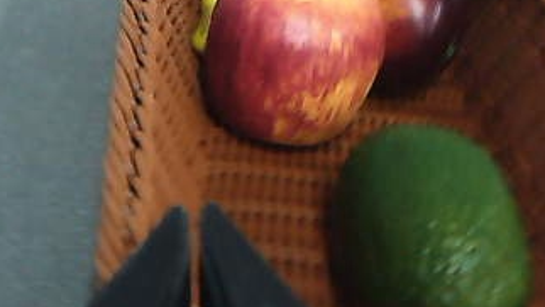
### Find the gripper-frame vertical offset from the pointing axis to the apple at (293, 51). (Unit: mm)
The up/down move of the end effector in its own frame that lines it up with the apple at (293, 51) is 30 mm down.

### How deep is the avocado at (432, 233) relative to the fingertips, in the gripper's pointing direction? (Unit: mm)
Around 78 mm to go.

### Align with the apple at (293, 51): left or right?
Going by the photo, right.

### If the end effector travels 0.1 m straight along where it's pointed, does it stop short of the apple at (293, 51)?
yep

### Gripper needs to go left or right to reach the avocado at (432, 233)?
My answer: right.

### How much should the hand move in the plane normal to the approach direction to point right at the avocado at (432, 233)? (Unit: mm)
The gripper should go 65 mm to the right and 54 mm down.

